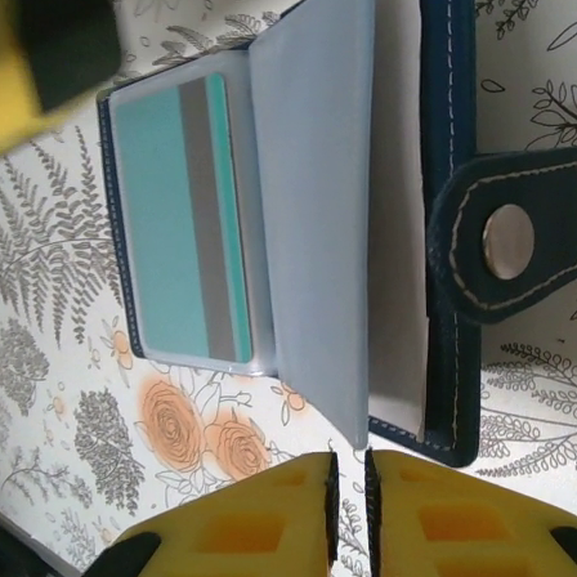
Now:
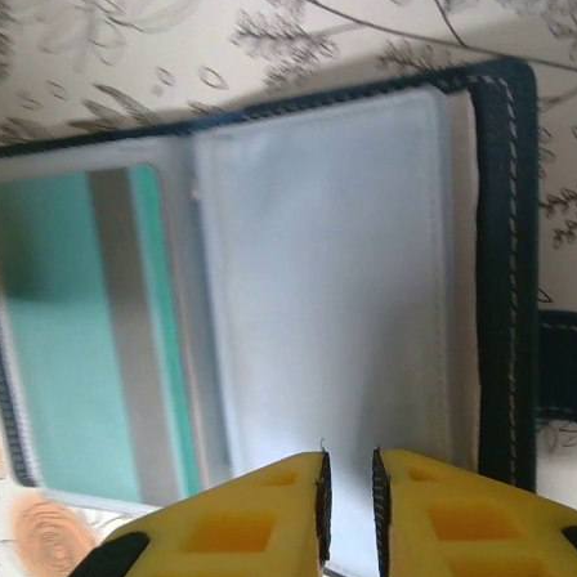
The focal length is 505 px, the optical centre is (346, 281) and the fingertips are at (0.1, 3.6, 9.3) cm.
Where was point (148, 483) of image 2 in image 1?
[215, 344]
